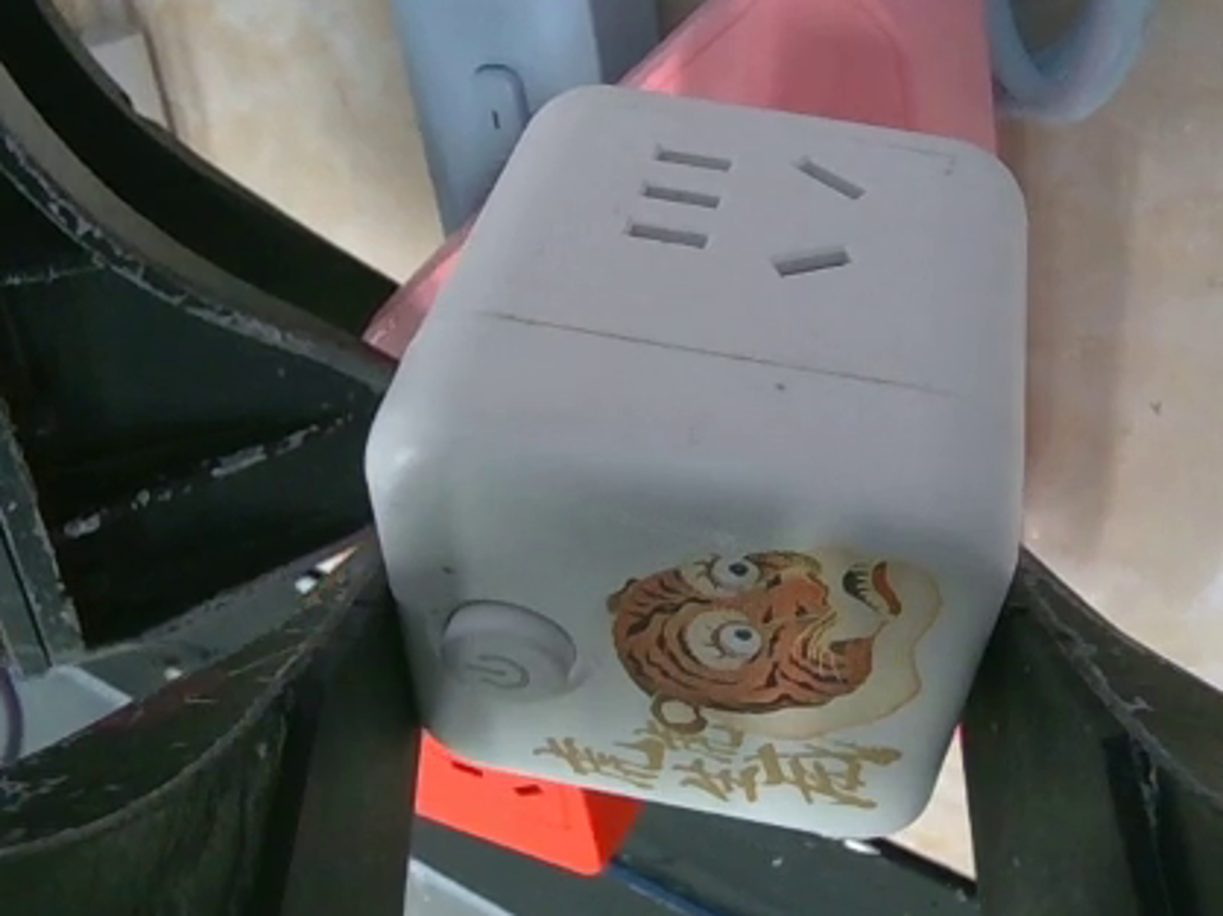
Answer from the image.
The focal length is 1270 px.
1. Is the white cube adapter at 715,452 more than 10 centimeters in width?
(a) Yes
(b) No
b
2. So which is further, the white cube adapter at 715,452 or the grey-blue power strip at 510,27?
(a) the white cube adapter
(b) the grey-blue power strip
b
